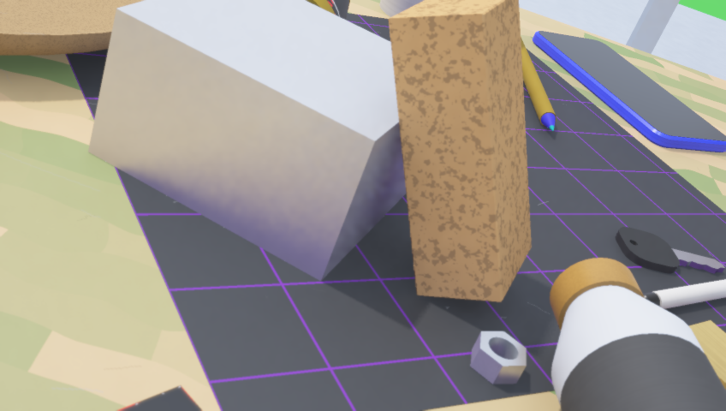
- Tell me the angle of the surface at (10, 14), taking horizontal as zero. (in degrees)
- 0 deg
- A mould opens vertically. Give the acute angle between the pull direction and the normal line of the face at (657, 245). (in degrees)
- 0 deg
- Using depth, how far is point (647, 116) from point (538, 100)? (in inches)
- 3.4 inches
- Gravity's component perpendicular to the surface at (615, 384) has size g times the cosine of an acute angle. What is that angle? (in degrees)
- 55 deg
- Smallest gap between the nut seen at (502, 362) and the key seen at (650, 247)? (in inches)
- 4.7 inches
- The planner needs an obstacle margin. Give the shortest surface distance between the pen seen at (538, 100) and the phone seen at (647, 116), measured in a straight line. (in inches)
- 0.7 inches
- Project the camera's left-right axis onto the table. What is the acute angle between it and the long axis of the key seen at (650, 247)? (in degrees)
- 5 deg
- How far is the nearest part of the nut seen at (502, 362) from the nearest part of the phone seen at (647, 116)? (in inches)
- 10.8 inches
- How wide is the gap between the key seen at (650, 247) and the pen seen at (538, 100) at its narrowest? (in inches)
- 3.5 inches
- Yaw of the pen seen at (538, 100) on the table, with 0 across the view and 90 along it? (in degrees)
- 90 deg
